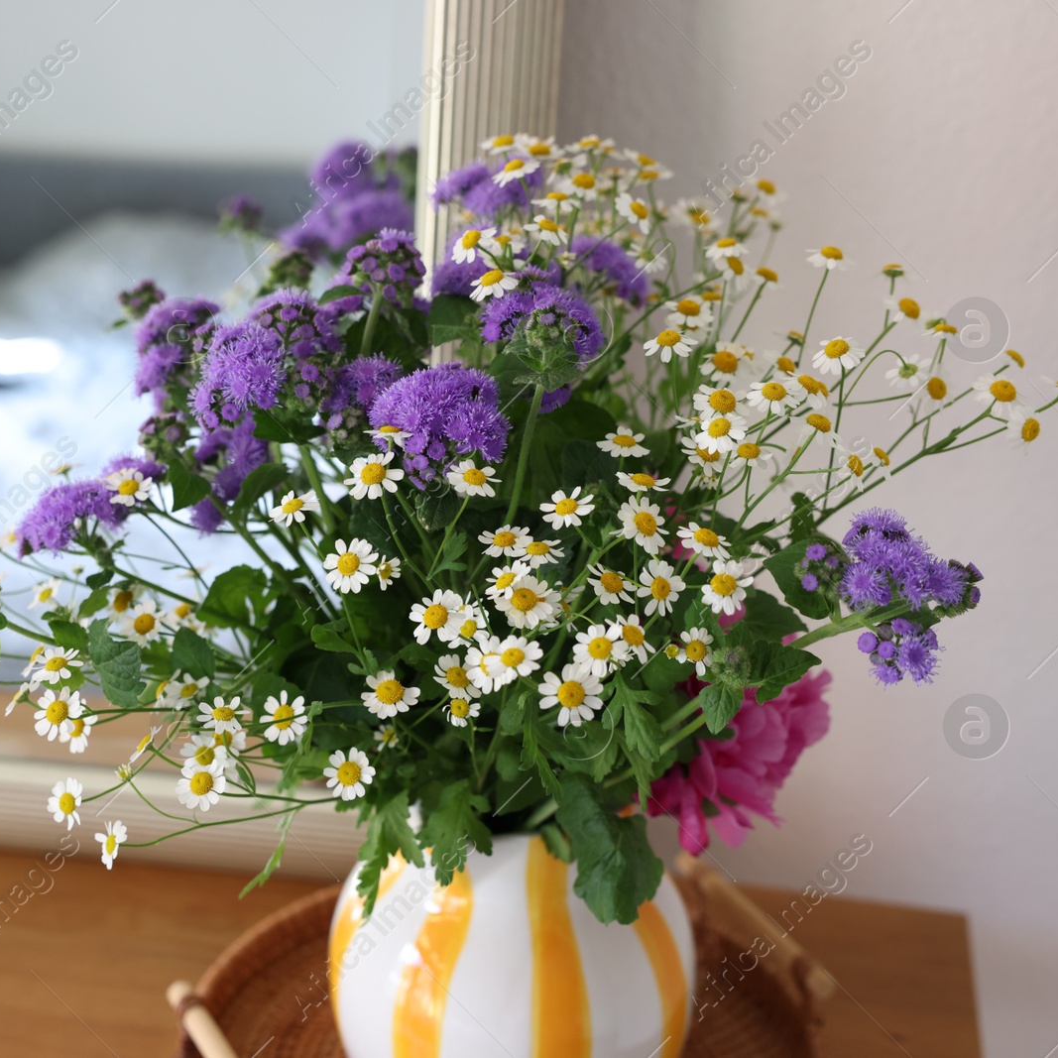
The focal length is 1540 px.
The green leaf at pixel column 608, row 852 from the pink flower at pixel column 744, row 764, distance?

8.9 cm

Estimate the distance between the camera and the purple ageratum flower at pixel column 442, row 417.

51.9 cm

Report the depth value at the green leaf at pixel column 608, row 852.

59.3 cm

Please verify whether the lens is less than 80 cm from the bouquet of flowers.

yes

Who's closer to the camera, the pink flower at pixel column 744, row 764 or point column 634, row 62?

the pink flower at pixel column 744, row 764

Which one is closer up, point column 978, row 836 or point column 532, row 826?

point column 532, row 826

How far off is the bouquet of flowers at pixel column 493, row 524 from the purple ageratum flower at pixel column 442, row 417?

6.9 cm

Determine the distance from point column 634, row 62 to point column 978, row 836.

50.6 cm

